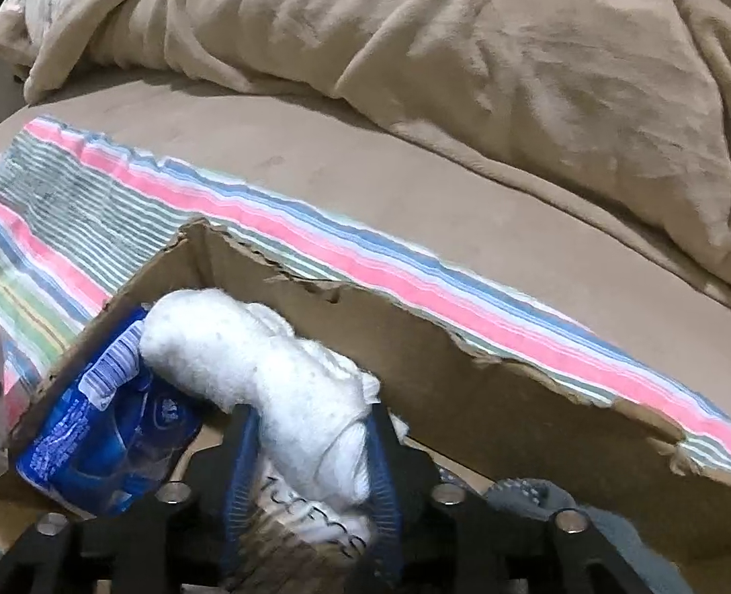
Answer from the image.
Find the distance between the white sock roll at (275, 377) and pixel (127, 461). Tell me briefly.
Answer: 6.4 centimetres or so.
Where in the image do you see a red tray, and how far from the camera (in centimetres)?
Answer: This photo doesn't show any red tray.
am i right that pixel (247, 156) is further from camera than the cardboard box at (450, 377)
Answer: yes
